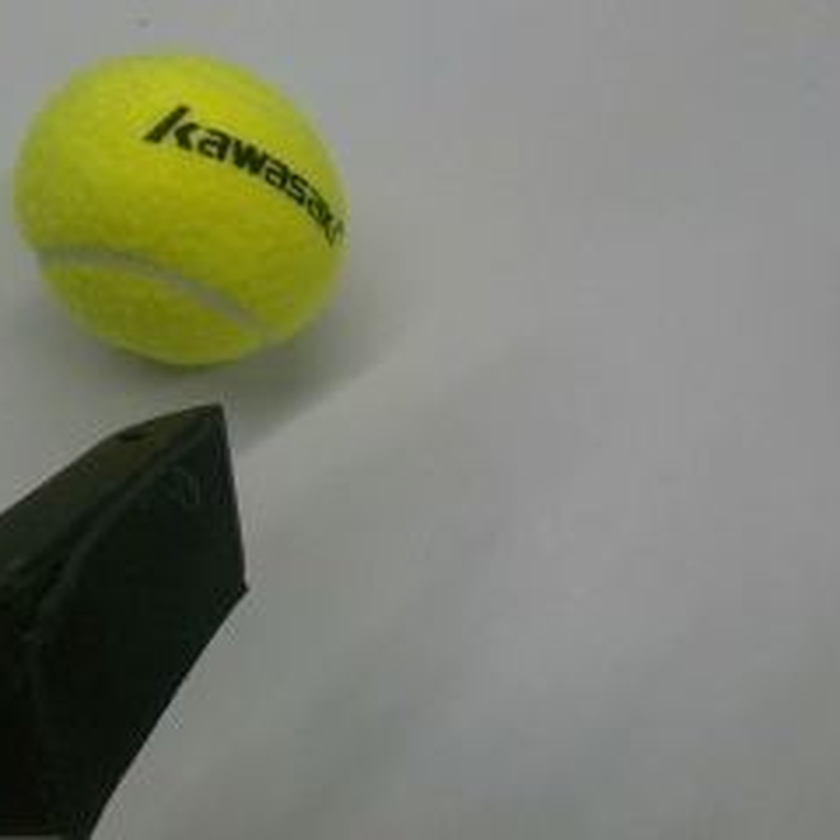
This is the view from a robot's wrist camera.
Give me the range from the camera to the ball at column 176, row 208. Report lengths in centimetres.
14

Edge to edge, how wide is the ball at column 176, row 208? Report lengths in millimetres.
62

